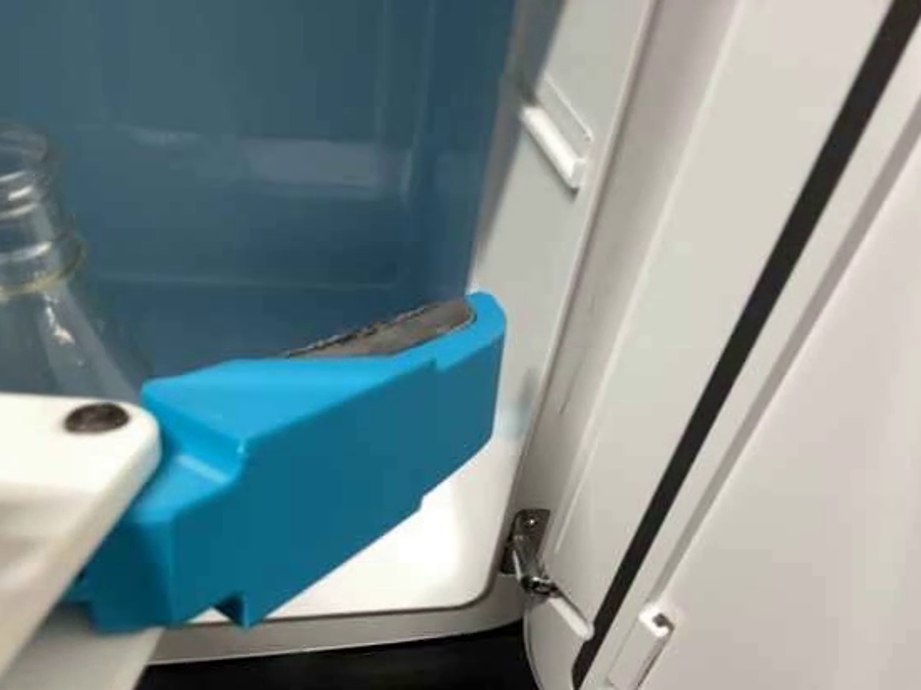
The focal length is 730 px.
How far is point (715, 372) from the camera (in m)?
0.162
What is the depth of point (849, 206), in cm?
12.7
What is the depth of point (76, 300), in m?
0.207
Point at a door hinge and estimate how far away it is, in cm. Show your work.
Location: (529, 523)
Edge pixels: (523, 509), (532, 593)
Size in pixels = √((532 - 523)² + (593 - 509)²) = 84 px
True size ≈ 2.7 cm
Distance from the camera = focal length · true size / size in pixels = 730 · 2.7 / 84 = 23.5 cm
